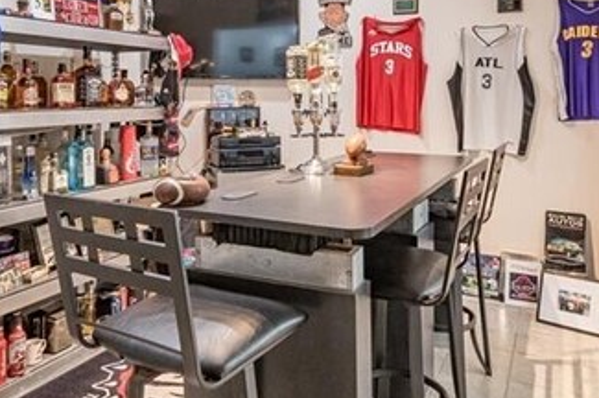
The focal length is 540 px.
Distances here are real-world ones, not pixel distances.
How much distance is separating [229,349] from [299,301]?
15.1 inches

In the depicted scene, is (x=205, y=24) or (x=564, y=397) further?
(x=205, y=24)

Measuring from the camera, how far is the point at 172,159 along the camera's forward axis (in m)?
3.61

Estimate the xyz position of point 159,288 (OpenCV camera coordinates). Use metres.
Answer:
(-0.30, 0.19, 1.19)

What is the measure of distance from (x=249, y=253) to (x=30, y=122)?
4.83 ft

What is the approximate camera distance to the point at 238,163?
4176mm

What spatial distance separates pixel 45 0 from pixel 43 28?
23cm

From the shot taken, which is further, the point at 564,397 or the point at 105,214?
the point at 564,397

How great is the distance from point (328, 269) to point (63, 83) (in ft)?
6.48

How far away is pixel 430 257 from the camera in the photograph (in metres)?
1.88

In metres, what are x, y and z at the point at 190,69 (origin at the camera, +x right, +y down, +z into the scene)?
(-0.86, -1.03, 4.16)

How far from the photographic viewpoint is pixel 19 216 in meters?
2.49

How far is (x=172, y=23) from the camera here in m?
4.09

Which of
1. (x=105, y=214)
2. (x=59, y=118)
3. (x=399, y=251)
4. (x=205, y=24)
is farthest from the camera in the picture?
(x=205, y=24)

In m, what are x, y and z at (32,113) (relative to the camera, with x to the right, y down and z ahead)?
(-1.25, -0.41, 2.49)

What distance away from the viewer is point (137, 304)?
5.18ft

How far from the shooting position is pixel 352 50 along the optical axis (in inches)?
168

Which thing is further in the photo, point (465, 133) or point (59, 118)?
point (465, 133)

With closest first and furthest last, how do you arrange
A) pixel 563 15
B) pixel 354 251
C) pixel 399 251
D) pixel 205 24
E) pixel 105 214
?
1. pixel 105 214
2. pixel 354 251
3. pixel 399 251
4. pixel 563 15
5. pixel 205 24

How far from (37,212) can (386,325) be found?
1.67 metres

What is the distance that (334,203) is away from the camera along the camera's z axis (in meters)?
1.63

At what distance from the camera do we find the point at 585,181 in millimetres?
3650

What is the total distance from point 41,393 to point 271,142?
7.62 feet
